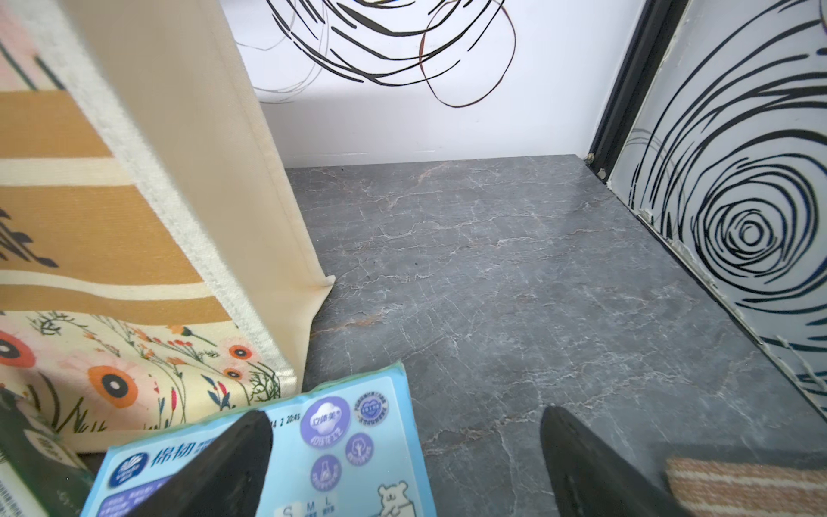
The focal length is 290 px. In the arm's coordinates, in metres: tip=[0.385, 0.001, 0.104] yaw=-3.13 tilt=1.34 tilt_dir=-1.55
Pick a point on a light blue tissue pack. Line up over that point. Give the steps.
Light blue tissue pack: at (346, 456)
Going straight down, the gripper lands at: (410, 460)
Gap right in the image ≈ -0.026 m
Gap up in the image ≈ 0.000 m
Image right, in the arm's axes = (cos(yaw), sin(yaw)) = (cos(-3.13), sin(-3.13)) = (-1.000, -0.012)
Image up, in the arm's axes = (-sin(yaw), cos(yaw)) = (0.012, -1.000)
Move = gap right × image right + gap up × image up = -0.026 × (-1.000, -0.012) + 0.000 × (0.012, -1.000) = (0.026, 0.000) m
Target = tip + move = (0.385, 0.001) + (0.026, 0.000) = (0.411, 0.001) m
Length of the move = √(0.026² + 0.000²) = 0.026 m
Lined up before moving (within 0.02 m)? 0.026 ≥ 0.02, so no
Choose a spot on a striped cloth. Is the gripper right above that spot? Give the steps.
Striped cloth: at (716, 489)
Going straight down, the gripper lands at: (410, 460)
Gap right in the image ≈ 0.146 m
Gap up in the image ≈ 0.001 m
Image right, in the arm's axes = (cos(yaw), sin(yaw)) = (cos(-3.13), sin(-3.13)) = (-1.000, -0.012)
Image up, in the arm's axes = (-sin(yaw), cos(yaw)) = (0.012, -1.000)
Move = gap right × image right + gap up × image up = 0.146 × (-1.000, -0.012) + 0.001 × (0.012, -1.000) = (-0.146, -0.003) m
Target = tip + move = (0.385, 0.001) + (-0.146, -0.003) = (0.239, -0.002) m
Length of the move = √((-0.146)² + (-0.003)²) = 0.146 m
Lined up (within 0.02 m)? 0.146 ≥ 0.02, so no
